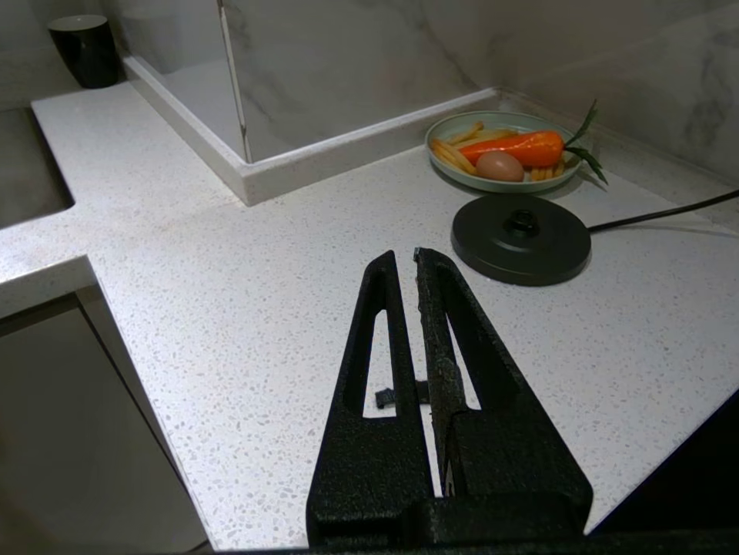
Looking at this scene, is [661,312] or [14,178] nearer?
[661,312]

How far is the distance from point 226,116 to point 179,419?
34.8 cm

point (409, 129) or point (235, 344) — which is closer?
point (235, 344)

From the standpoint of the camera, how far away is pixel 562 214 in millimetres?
539

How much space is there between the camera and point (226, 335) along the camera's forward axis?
435mm

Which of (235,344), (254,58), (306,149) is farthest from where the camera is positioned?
(306,149)

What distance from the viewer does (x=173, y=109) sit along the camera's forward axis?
2.331ft

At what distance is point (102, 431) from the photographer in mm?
691

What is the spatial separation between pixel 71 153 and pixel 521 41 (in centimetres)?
64.6

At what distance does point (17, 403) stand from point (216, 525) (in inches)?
16.60

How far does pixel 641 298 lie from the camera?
1.506 feet

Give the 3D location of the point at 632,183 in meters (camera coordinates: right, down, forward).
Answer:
(0.323, -0.116, 0.608)

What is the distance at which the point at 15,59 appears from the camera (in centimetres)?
88.2

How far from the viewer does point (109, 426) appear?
0.69m

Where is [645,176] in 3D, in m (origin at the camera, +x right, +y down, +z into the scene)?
(0.336, -0.122, 0.600)

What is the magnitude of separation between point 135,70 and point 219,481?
734 mm

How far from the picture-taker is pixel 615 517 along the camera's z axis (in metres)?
0.31

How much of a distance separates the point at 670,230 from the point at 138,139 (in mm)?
704

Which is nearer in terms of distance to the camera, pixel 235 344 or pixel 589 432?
pixel 589 432

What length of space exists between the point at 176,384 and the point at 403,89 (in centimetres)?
46.0

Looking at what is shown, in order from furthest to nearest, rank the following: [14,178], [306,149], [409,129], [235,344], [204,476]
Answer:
[14,178]
[409,129]
[306,149]
[235,344]
[204,476]

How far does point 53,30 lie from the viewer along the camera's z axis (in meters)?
0.81

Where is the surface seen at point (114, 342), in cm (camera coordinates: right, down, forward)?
(-31.9, 8.1, 62.4)
